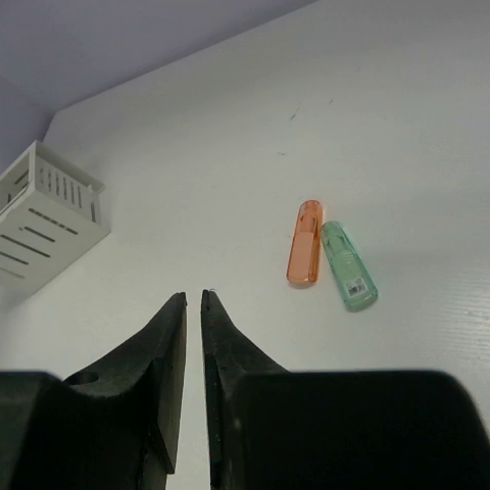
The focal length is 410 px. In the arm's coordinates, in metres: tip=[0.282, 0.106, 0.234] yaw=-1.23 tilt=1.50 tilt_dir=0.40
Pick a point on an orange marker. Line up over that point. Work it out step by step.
Orange marker: pixel (304, 254)
Going straight down, the gripper lands at: (373, 407)
Gap right in the picture: about -0.026 m
Gap up in the picture: about 0.131 m
Picture right, in the arm's axes = (cos(yaw), sin(yaw)) = (cos(-1.23), sin(-1.23)) = (0.334, -0.942)
Picture up, in the arm's axes = (-sin(yaw), cos(yaw)) = (0.942, 0.334)
Move = gap right * picture right + gap up * picture up = -0.026 * (0.334, -0.942) + 0.131 * (0.942, 0.334) = (0.115, 0.068) m
Target = tip + move = (0.282, 0.106) + (0.115, 0.068) = (0.397, 0.174) m
Distance to move = sqrt(0.115^2 + 0.068^2) = 0.134 m
Lined up before moving (within 0.02 m)? 0.134 >= 0.02, so no
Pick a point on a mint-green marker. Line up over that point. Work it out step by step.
Mint-green marker: pixel (356, 288)
Going straight down, the gripper lands at: (373, 407)
Gap right in the picture: about 0.012 m (measured parallel to the ground, though from here the point appears left of the landing spot)
Gap up in the picture: about 0.085 m
Picture right, in the arm's axes = (cos(yaw), sin(yaw)) = (cos(-1.23), sin(-1.23)) = (0.334, -0.942)
Picture up, in the arm's axes = (-sin(yaw), cos(yaw)) = (0.942, 0.334)
Move = gap right * picture right + gap up * picture up = 0.012 * (0.334, -0.942) + 0.085 * (0.942, 0.334) = (0.084, 0.017) m
Target = tip + move = (0.282, 0.106) + (0.084, 0.017) = (0.366, 0.123) m
Distance to move = sqrt(0.084^2 + 0.017^2) = 0.086 m
Lined up before moving (within 0.02 m)? 0.086 >= 0.02, so no
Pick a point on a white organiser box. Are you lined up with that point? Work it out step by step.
White organiser box: pixel (41, 206)
Going straight down, the gripper lands at: (373, 407)
Gap right in the picture: about -0.331 m
Gap up in the picture: about 0.276 m
Picture right, in the arm's axes = (cos(yaw), sin(yaw)) = (cos(-1.23), sin(-1.23)) = (0.334, -0.942)
Picture up, in the arm's axes = (-sin(yaw), cos(yaw)) = (0.942, 0.334)
Move = gap right * picture right + gap up * picture up = -0.331 * (0.334, -0.942) + 0.276 * (0.942, 0.334) = (0.149, 0.404) m
Target = tip + move = (0.282, 0.106) + (0.149, 0.404) = (0.431, 0.510) m
Distance to move = sqrt(0.149^2 + 0.404^2) = 0.431 m
Lined up (within 0.02 m)? 0.431 >= 0.02, so no
